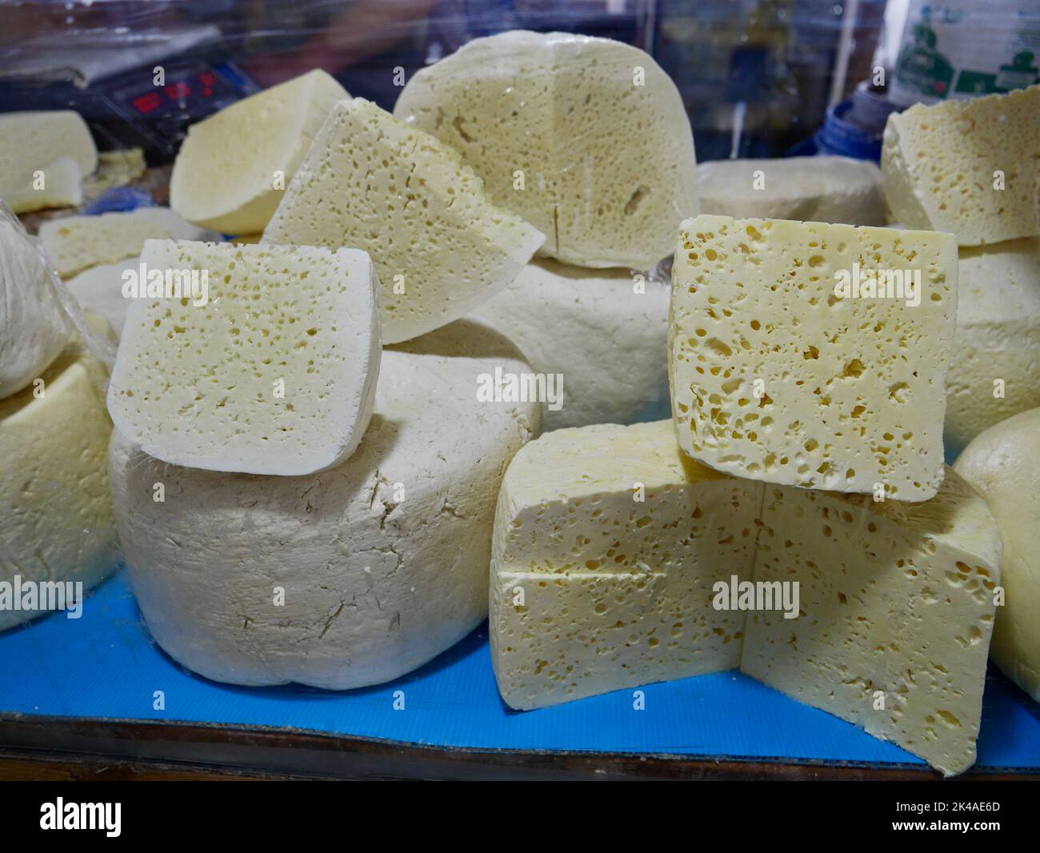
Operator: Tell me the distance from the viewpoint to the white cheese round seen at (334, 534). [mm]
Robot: 713 mm
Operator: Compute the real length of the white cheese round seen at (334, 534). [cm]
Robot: 26.0 cm
